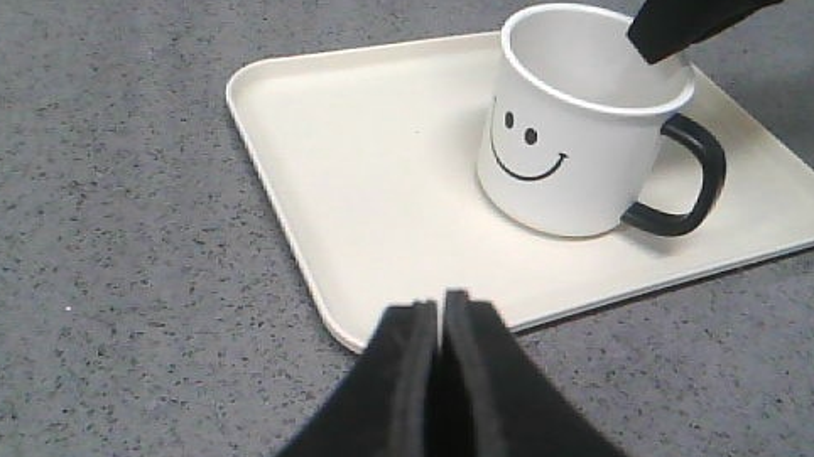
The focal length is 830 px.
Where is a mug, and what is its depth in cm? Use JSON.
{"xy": [581, 113], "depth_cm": 35.7}
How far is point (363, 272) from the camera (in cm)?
37.9
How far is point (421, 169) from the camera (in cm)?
44.1
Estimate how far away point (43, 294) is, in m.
0.344
